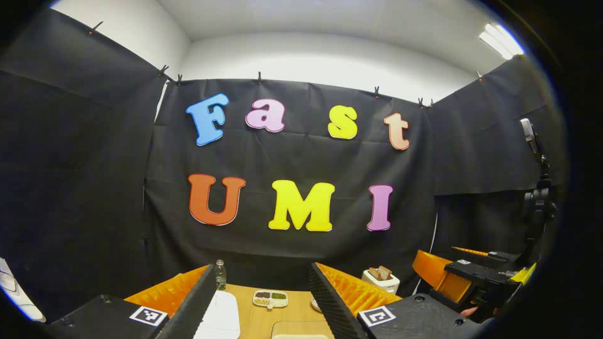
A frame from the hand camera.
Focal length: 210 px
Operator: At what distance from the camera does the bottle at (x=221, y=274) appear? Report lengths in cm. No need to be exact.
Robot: 65
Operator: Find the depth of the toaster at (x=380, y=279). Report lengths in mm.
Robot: 673
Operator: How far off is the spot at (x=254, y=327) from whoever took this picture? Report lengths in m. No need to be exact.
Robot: 0.47
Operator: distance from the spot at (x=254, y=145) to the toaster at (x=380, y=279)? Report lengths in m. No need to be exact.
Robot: 0.96
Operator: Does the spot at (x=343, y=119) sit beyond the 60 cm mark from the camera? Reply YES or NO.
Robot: YES.
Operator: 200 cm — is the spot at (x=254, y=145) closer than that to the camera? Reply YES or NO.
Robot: YES.
